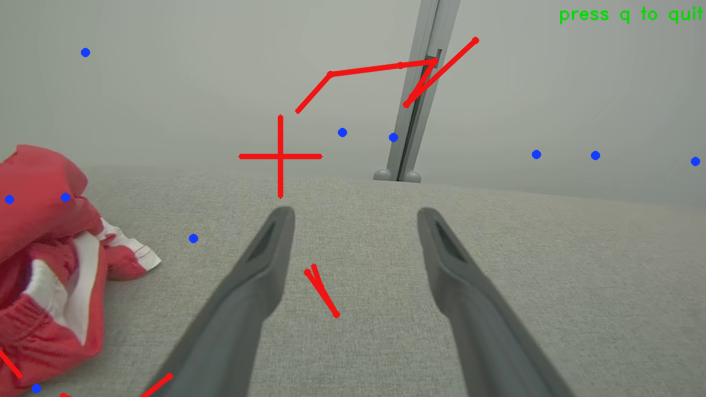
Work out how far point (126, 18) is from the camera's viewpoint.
53.4 cm.
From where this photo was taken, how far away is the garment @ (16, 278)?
17.2 cm.
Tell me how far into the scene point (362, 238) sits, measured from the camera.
31.1 cm.
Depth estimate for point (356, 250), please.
29.4 cm.
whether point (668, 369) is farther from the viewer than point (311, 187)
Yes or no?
No.
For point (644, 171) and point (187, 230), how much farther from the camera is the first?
46.5 cm.
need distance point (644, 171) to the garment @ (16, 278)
108.9 cm.
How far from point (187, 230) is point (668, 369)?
40.2 cm.
